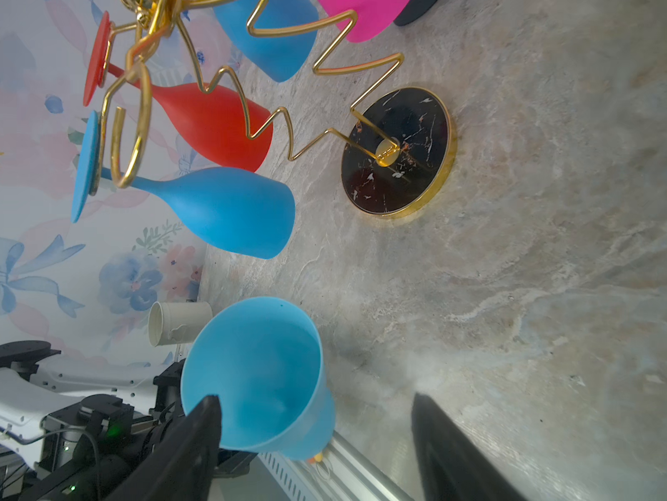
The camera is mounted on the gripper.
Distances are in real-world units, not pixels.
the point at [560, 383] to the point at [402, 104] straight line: 12.5in
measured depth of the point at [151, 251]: 26.6in
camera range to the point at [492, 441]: 11.0in
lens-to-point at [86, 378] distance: 16.7in
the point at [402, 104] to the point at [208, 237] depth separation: 4.3in
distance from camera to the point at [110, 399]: 12.6in
